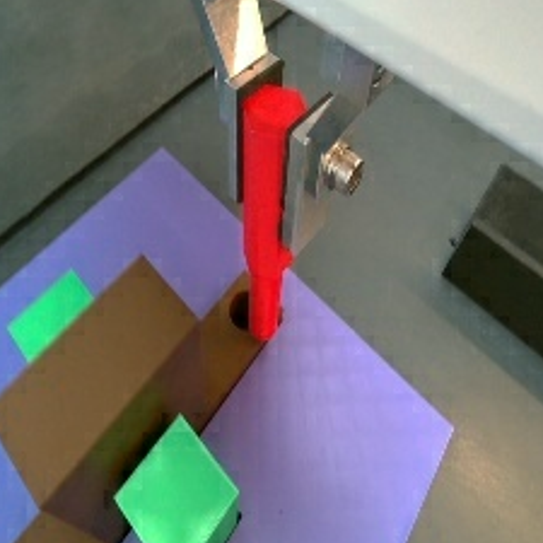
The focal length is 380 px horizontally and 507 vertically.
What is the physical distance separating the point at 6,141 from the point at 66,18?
0.092m

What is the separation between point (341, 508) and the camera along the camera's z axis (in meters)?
0.178

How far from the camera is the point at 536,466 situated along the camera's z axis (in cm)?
25.2

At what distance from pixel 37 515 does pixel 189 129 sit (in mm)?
277

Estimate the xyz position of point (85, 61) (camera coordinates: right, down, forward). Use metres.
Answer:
(-0.160, -0.136, 0.316)

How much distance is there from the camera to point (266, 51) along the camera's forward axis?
0.138 m

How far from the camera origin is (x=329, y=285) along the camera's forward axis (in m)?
0.299

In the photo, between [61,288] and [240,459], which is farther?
[240,459]

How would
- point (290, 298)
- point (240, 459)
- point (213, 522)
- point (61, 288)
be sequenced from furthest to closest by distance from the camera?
1. point (290, 298)
2. point (240, 459)
3. point (61, 288)
4. point (213, 522)

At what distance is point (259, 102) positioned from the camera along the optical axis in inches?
5.01

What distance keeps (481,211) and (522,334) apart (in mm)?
85

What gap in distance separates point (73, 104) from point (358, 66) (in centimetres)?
29.6

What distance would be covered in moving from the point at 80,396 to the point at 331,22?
10.0 centimetres

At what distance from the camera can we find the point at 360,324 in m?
0.286

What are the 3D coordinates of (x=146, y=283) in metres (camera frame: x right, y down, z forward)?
(-0.043, 0.003, 0.129)

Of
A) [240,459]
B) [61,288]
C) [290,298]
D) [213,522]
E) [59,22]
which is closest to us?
[213,522]

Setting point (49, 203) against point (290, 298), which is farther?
point (49, 203)

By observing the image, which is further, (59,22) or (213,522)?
(59,22)

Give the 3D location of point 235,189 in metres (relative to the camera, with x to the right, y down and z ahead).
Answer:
(-0.014, -0.024, 0.145)

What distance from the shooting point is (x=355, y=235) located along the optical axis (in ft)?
1.062

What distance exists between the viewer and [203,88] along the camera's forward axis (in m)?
0.391

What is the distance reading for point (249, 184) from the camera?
134mm

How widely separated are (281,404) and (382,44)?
0.154 metres
